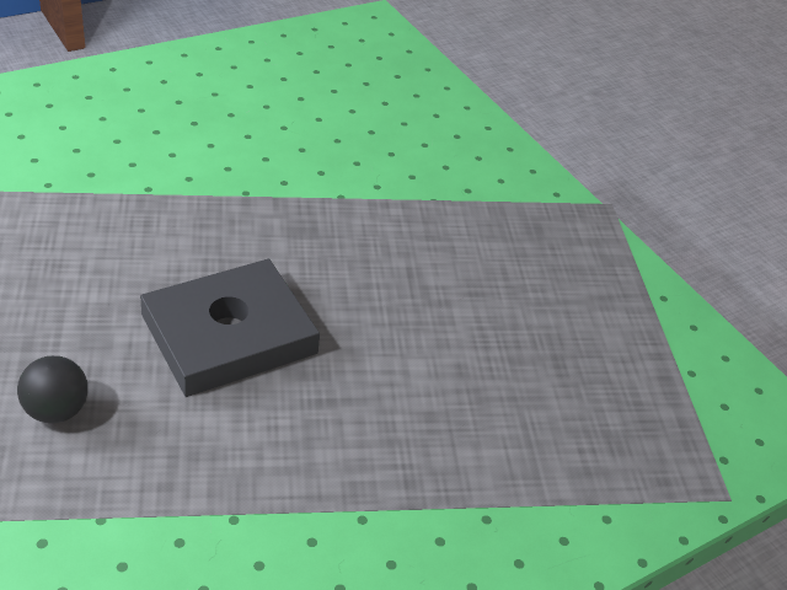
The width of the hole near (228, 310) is 26 millimetres.
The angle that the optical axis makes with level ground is 44°.
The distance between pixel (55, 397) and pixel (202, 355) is 92 millimetres.
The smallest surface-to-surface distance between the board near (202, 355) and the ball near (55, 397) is 53 millimetres.
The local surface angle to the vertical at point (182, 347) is 90°.
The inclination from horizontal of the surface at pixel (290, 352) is 90°.
